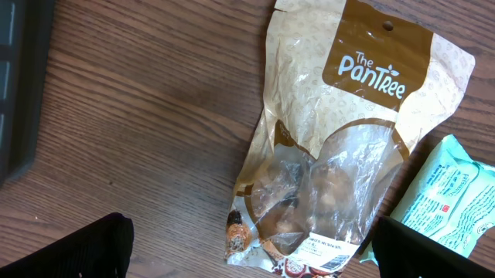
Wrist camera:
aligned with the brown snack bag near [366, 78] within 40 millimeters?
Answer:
No
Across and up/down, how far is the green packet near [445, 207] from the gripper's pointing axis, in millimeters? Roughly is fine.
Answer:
153 millimeters right; 59 millimeters down
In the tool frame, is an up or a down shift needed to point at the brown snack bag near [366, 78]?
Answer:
Up
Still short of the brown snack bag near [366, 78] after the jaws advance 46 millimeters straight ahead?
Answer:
Yes
